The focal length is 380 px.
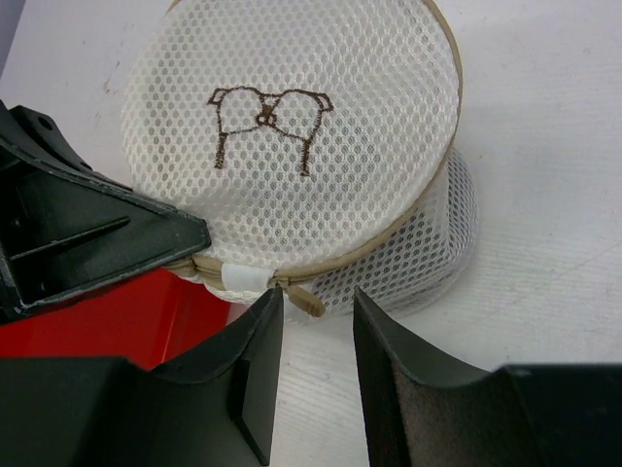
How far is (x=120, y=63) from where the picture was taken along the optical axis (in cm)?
48.6

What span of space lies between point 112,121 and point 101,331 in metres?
0.254

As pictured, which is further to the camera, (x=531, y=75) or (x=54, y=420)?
(x=531, y=75)

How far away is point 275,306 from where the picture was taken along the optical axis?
12.3cm

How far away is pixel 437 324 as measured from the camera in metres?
0.256

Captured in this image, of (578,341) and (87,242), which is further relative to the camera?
(578,341)

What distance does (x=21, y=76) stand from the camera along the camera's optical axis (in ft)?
1.964

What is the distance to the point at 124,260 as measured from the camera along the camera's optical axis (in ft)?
0.551

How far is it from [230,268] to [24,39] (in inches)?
28.43

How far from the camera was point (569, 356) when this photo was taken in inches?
8.68

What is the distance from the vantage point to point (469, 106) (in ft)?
0.906

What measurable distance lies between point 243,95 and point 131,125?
0.180ft

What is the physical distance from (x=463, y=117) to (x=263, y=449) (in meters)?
0.259

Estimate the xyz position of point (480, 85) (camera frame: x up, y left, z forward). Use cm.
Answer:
(11.2, -11.8, 27.6)

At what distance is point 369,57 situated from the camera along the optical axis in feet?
0.527

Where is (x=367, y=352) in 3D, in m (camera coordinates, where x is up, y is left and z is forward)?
(-0.029, -0.013, 0.099)

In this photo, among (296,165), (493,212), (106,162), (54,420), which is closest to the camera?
(54,420)
